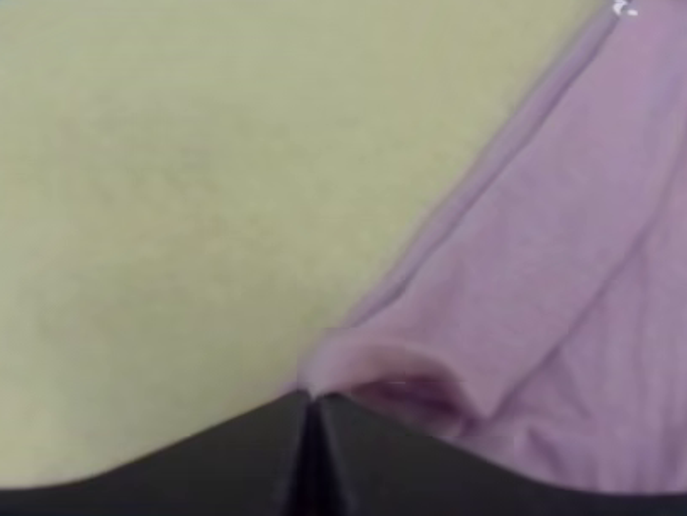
Quick one: the surface at (575, 455) nearer the lens than the surface at (46, 65)? Write 1 for yes and 0 for no. 1
the depth at the surface at (197, 333)? Give it in metres. Roughly is fine. Leave out the unit. 0.23
Has the surface at (122, 248) got more than 0.1 m of space between it and the camera? Write 1 for yes and 0 for no. 1
Identify the one closer to the camera: the surface at (75, 360) or the surface at (380, 9). surface at (75, 360)
